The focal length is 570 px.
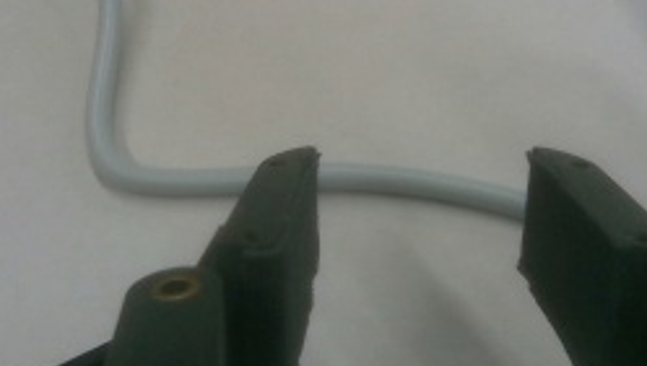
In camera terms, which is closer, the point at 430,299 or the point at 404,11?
the point at 430,299

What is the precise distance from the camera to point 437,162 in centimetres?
17.4

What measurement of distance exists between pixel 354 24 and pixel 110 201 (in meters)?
0.102

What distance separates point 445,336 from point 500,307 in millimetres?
17

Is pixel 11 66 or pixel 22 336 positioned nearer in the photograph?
pixel 22 336

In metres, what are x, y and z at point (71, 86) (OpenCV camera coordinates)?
(-0.088, -0.034, 0.205)

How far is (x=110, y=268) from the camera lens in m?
0.170

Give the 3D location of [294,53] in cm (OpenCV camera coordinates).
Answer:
(-1.0, -4.6, 20.0)

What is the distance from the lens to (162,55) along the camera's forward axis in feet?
0.676

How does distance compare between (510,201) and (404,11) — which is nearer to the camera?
(510,201)

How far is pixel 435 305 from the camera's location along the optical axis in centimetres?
15.4

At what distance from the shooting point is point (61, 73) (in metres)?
0.208

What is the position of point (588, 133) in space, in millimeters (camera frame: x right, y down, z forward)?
(85, -16, 172)

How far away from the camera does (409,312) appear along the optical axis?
0.503ft

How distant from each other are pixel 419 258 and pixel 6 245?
122 millimetres

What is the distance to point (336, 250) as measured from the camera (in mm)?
164

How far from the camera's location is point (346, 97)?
189 mm

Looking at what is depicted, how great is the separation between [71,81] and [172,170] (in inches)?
2.31

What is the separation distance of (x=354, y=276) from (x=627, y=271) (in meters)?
0.097

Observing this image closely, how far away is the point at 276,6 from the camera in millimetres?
211
